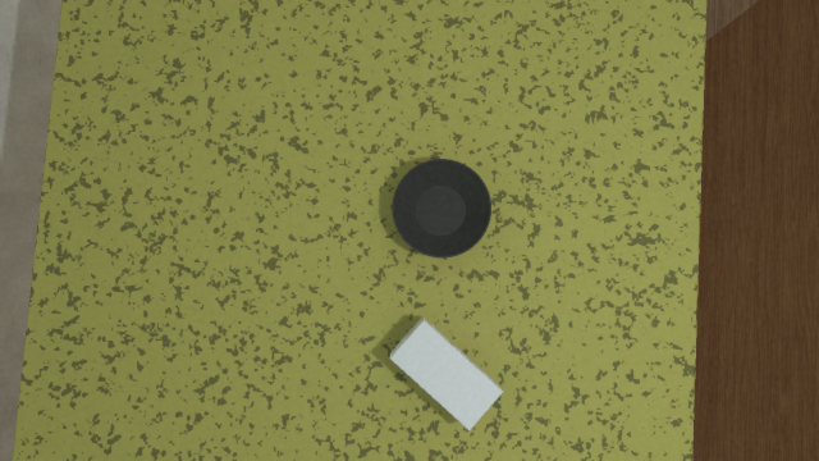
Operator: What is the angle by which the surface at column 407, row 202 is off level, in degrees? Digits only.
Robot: 46
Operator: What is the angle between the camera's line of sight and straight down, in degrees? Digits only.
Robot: 4
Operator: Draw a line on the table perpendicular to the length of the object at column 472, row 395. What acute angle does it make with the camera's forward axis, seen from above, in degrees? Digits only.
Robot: 42
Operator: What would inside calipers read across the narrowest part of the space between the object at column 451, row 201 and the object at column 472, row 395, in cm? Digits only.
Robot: 5.0
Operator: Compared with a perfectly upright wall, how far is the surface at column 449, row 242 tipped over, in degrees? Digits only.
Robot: 44
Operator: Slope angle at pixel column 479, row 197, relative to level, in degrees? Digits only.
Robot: 49
